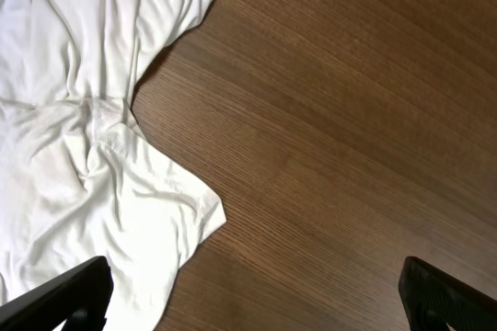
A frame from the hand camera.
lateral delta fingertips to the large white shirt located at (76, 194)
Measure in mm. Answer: 132 left
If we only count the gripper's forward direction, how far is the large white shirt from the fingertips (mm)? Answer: 114
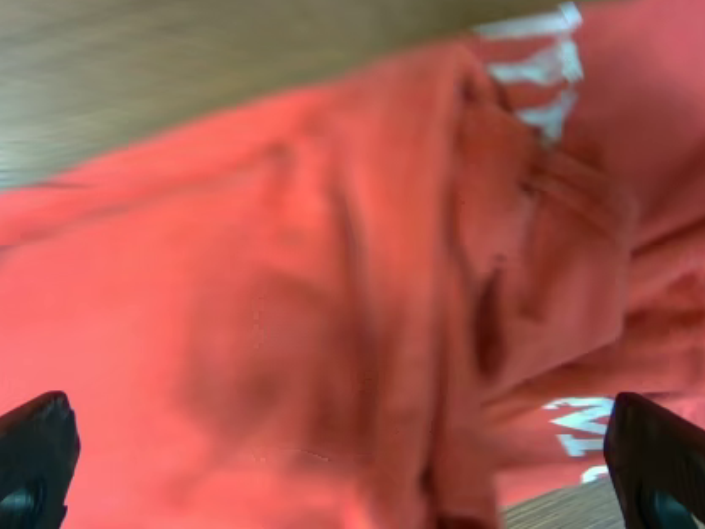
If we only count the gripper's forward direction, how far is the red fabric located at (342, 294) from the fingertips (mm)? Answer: 82
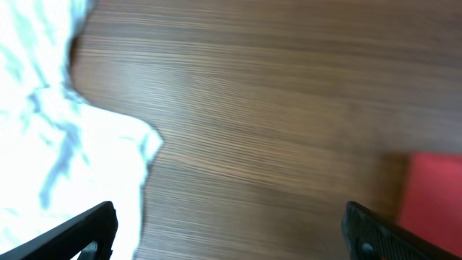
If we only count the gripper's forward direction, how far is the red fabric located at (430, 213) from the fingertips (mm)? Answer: 96
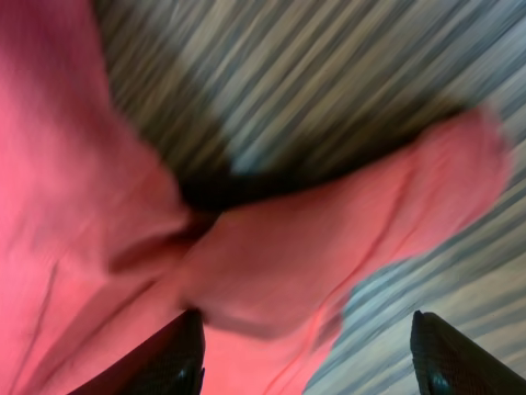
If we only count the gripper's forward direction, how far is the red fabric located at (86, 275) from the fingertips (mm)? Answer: 9
